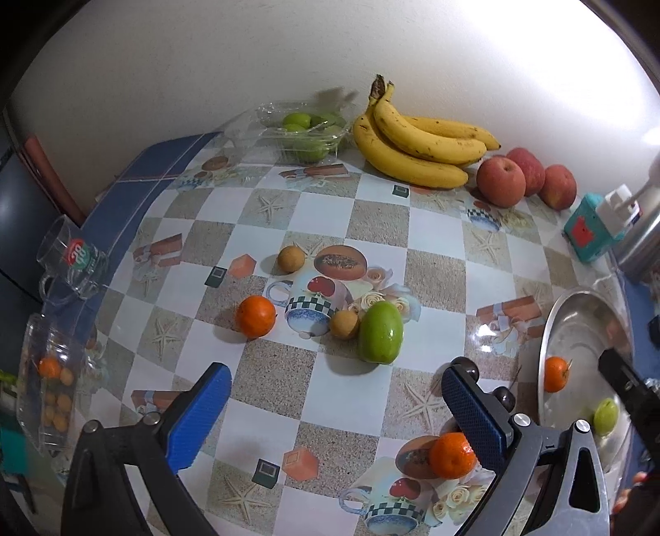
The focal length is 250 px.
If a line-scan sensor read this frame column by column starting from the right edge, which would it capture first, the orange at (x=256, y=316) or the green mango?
the green mango

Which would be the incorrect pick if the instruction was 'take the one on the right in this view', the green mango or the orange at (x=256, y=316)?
the orange

